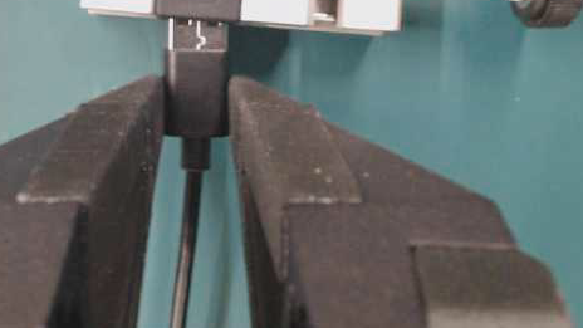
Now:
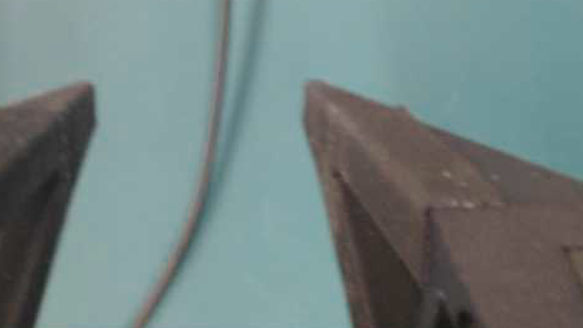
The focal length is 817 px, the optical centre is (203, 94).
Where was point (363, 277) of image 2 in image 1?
on the gripper
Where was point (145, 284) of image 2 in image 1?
out of view
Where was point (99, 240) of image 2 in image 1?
out of view
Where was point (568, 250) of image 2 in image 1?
on the gripper
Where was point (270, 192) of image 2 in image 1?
out of view
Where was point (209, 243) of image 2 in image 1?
out of view
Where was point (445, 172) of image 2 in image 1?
on the gripper
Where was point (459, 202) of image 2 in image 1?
on the gripper
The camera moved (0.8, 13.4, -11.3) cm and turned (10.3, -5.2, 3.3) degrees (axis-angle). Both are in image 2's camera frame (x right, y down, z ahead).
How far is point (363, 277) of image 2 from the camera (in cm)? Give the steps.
Same point in image 1: it moves with the camera, so can't triangulate
Depth by eye ≈ 12.3 cm
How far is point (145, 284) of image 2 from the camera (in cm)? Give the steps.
Same point in image 1: out of view, so can't triangulate
Depth by eye ≈ 25.2 cm
